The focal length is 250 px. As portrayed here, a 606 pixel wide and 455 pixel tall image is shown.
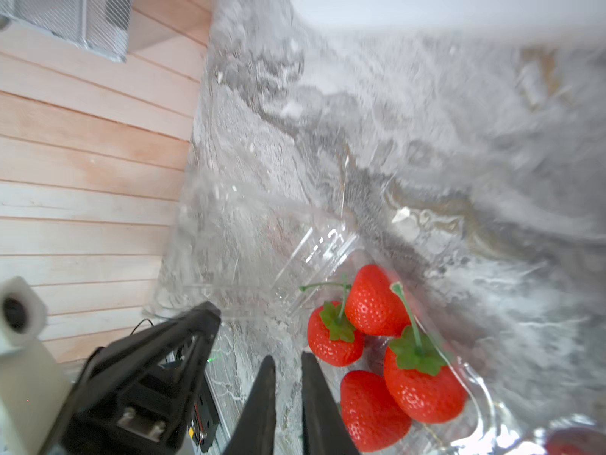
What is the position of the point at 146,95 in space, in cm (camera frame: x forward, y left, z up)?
(47.6, 30.6, 23.9)

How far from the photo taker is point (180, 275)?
0.52 metres

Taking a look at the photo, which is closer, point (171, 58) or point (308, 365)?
point (308, 365)

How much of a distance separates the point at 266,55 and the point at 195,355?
31.1 cm

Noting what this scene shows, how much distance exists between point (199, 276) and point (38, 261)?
0.36 m

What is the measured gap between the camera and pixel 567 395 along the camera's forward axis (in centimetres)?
11.5

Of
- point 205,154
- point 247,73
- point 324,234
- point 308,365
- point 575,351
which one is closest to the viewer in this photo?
point 308,365

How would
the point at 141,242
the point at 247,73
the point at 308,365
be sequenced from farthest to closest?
the point at 141,242
the point at 247,73
the point at 308,365

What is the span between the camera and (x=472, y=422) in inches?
5.47

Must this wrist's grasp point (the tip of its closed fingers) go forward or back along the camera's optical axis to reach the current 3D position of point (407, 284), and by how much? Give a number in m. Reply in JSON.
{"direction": "forward", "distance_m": 0.072}

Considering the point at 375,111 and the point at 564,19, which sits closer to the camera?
the point at 564,19

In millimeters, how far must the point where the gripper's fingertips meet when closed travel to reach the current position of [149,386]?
104

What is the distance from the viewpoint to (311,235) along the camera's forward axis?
0.24m

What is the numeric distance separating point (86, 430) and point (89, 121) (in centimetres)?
51.5

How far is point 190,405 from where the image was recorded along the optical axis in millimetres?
151

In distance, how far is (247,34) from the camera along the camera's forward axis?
345mm

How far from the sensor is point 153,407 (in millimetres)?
138

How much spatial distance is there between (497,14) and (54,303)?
31.92 inches

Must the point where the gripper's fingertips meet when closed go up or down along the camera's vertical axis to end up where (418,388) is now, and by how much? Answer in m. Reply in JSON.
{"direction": "down", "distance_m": 0.024}

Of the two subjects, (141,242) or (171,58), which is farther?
(141,242)

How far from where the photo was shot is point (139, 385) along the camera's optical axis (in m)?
0.14

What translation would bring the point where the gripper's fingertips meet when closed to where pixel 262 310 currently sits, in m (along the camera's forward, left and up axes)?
(0.194, 0.044, -0.039)

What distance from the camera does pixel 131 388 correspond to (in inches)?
5.28

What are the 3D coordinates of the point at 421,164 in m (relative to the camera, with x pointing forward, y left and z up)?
(0.164, -0.074, 0.037)

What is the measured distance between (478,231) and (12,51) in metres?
0.63

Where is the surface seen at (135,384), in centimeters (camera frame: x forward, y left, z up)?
(13.6, 9.3, -8.0)

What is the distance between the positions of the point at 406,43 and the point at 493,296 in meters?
0.16
